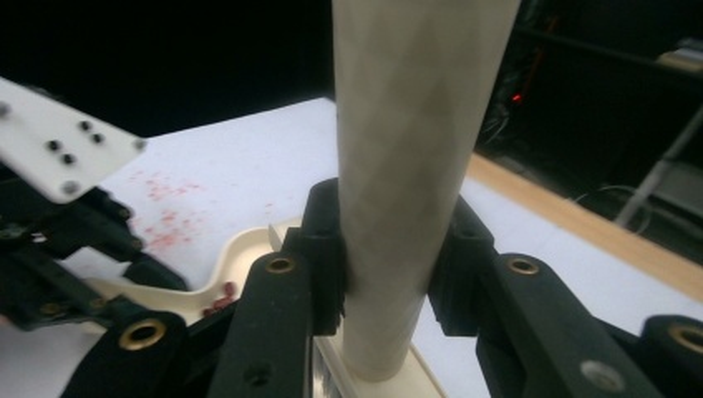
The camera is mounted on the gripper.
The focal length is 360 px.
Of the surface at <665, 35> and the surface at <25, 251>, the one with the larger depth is the surface at <665, 35>.
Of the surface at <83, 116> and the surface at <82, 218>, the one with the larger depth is the surface at <82, 218>.
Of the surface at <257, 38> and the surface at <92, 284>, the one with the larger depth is the surface at <257, 38>.
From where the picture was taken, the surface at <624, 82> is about 139.6 centimetres away.
